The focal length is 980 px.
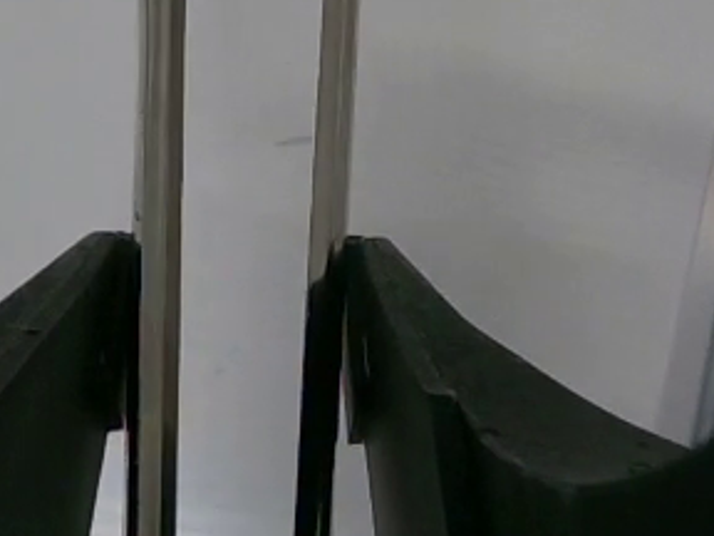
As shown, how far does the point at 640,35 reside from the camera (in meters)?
0.254

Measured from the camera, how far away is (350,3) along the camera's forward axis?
0.762ft

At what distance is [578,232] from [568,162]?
0.060ft

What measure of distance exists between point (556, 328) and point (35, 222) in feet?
0.441

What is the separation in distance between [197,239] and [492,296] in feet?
0.253

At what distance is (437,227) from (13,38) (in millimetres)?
113

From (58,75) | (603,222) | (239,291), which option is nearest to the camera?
(58,75)

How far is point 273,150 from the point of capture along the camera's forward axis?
0.233m

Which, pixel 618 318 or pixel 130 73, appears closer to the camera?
pixel 130 73

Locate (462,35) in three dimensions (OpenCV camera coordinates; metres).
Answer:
(0.026, -0.058, 0.241)

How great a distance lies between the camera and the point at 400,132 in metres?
0.241

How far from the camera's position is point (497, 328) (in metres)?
0.257

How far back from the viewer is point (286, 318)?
0.242 meters

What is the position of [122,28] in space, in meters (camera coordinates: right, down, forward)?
(-0.055, -0.056, 0.219)

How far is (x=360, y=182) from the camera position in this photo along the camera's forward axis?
24.1 cm

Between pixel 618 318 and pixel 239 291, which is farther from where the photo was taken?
pixel 618 318

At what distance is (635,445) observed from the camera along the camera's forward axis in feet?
0.253

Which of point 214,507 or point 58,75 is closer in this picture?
point 58,75

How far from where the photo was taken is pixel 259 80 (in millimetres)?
230

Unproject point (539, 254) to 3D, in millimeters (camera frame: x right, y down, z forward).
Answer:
(46, -4, 257)

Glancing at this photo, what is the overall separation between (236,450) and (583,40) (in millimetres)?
135

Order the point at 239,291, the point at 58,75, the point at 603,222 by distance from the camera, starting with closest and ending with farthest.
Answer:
the point at 58,75
the point at 239,291
the point at 603,222

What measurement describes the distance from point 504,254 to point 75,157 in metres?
0.110
